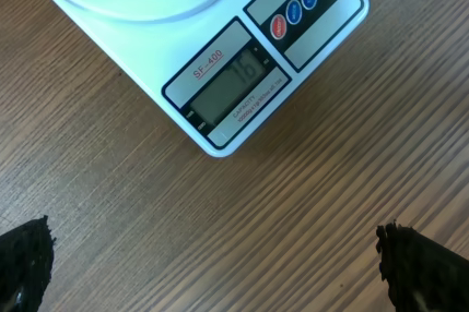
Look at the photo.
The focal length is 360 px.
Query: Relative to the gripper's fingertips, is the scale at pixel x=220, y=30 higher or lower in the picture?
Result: higher
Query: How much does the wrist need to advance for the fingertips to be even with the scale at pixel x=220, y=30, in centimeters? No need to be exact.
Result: 15 cm
